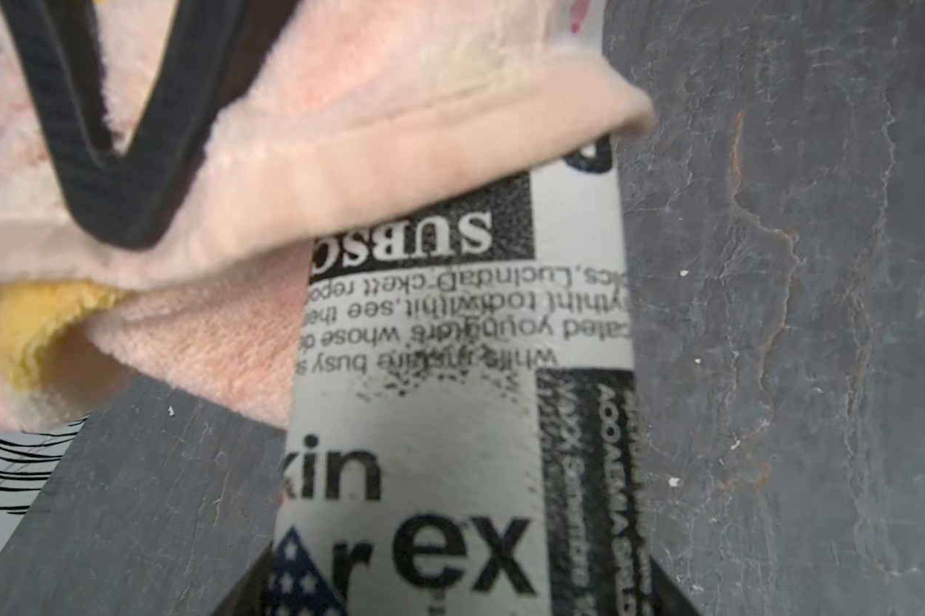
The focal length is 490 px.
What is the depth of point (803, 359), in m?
0.284
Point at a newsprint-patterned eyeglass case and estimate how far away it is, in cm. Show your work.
Position in the image: (465, 444)
Opposite edges: (290, 425), (634, 425)
Apparent span = 634 − 290 = 344 px
Real span ≈ 5.6 cm
Distance from the camera = focal length × real span ÷ apparent span = 490 × 5.6 ÷ 344 = 8.0 cm
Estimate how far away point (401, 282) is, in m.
0.084
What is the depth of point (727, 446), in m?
0.284
